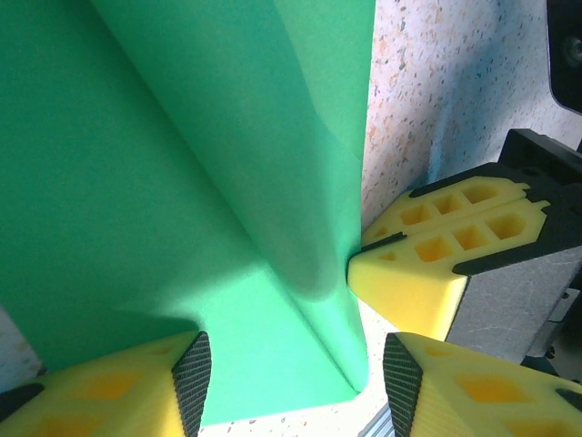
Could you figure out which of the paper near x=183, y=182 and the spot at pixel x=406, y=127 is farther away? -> Looks like the spot at pixel x=406, y=127.
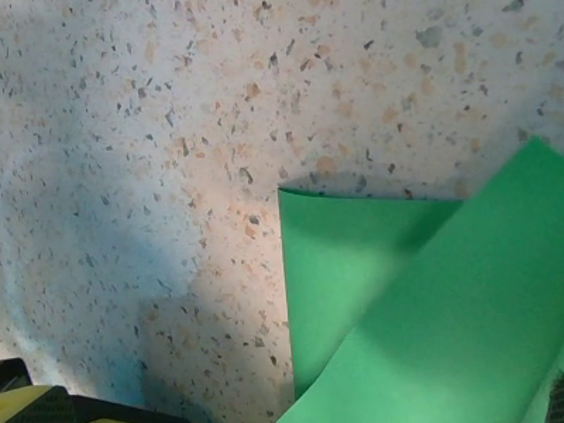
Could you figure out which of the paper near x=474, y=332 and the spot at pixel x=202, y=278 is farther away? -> Looks like the spot at pixel x=202, y=278.
